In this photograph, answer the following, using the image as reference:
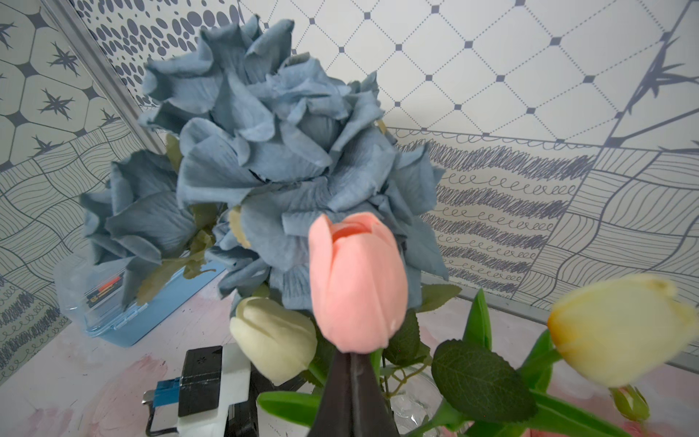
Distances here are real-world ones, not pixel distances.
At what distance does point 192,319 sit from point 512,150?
1.865 feet

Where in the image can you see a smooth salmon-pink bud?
(356, 284)

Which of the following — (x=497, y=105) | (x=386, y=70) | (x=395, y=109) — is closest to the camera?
(x=497, y=105)

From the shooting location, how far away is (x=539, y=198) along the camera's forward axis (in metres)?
0.297

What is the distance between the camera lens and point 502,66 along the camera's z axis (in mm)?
235

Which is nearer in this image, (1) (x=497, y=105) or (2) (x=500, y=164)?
(1) (x=497, y=105)

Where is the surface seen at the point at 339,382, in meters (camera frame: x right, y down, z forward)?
(-0.002, 0.046, 0.071)

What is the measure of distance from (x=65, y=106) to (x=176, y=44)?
0.915 feet

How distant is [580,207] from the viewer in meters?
0.283

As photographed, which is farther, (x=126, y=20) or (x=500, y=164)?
(x=126, y=20)

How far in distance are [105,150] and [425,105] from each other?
65.9 cm

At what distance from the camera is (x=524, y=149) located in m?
0.271

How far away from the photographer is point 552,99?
23.4 cm

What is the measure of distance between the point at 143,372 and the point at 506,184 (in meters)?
0.611

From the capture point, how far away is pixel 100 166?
0.525 metres

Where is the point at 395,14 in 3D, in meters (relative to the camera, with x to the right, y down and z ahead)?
(0.050, -0.186, 0.245)

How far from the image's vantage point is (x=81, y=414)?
37.2 cm

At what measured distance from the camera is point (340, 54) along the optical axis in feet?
0.955
